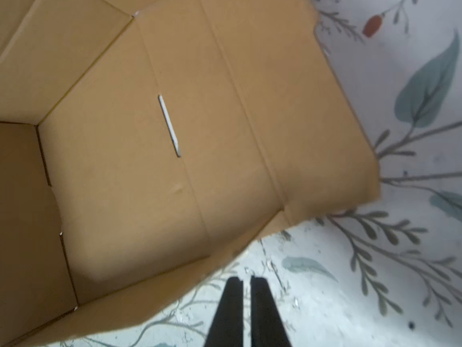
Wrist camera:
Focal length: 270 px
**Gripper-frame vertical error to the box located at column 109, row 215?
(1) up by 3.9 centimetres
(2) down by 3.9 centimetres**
2

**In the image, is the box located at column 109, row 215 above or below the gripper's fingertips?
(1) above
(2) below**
1

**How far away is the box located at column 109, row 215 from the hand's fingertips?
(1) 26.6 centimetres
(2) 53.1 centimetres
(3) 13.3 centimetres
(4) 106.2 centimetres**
3

